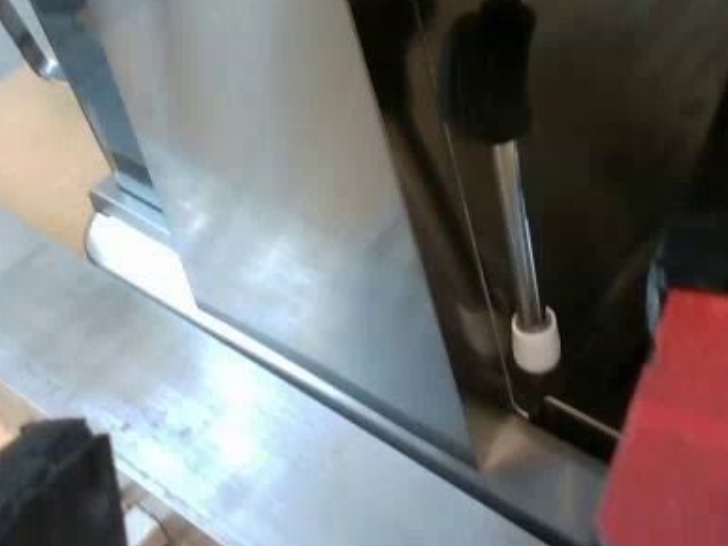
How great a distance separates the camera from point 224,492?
0.332m

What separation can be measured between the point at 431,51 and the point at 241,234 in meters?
0.104

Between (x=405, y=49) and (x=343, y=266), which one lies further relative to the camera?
(x=343, y=266)

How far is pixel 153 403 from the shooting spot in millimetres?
357

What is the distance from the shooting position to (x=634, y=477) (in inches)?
6.25

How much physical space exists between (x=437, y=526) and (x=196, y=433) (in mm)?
81

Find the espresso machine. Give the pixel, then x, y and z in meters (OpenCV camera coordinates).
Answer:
[268,140], at (-0.023, -0.032, 0.281)

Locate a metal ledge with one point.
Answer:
(307, 460)

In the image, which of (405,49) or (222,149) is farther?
(222,149)

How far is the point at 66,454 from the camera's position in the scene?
0.313 ft

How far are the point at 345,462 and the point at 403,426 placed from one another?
2.0cm

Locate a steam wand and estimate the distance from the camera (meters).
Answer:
(518,232), 0.270 meters

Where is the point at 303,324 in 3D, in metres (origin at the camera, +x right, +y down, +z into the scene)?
(-0.018, 0.015, 0.336)

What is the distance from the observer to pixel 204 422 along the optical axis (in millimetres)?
350

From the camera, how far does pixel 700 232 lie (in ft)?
0.619

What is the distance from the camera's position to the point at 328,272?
30.5cm

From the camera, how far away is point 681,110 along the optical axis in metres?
0.342

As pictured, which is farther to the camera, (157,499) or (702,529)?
(157,499)

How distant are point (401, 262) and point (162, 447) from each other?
0.112 m

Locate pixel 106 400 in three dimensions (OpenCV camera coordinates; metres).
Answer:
(-0.079, 0.039, 0.362)
